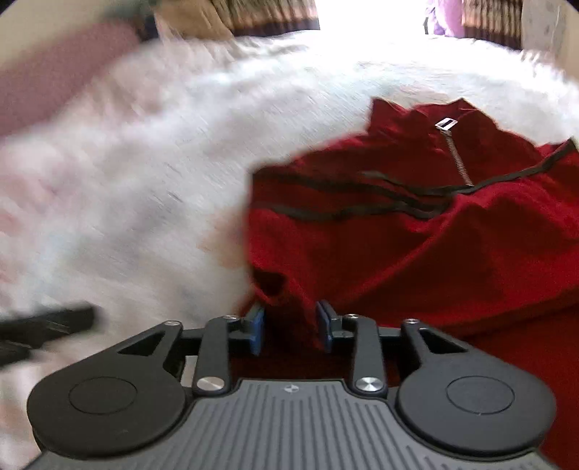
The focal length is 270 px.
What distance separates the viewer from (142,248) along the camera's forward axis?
0.790 ft

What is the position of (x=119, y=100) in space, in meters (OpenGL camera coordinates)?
(-0.487, 0.401, -0.555)

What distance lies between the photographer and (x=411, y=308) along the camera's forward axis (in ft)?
0.45

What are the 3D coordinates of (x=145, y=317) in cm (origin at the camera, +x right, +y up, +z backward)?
(-12.1, -6.1, -18.9)

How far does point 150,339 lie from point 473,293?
0.529 feet

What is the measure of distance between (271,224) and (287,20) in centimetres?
152.0

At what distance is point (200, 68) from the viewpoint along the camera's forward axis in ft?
2.41

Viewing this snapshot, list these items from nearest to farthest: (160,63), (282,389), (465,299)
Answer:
(282,389) → (465,299) → (160,63)

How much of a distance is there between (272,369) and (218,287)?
0.275 ft

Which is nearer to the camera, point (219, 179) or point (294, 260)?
point (294, 260)

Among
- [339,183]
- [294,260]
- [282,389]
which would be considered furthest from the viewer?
[339,183]

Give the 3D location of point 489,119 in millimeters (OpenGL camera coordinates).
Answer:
(195, 123, -190)

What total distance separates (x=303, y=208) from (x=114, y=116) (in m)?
0.67

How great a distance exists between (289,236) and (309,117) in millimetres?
237

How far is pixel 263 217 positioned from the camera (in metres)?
0.19

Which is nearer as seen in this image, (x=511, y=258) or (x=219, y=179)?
(x=511, y=258)

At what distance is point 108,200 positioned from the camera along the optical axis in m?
0.32

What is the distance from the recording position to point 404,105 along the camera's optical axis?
315 mm

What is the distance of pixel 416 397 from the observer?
4.8 cm

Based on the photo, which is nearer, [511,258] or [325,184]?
[511,258]

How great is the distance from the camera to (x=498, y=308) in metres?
0.11

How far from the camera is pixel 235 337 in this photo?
88mm

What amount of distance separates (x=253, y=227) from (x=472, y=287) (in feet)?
0.48
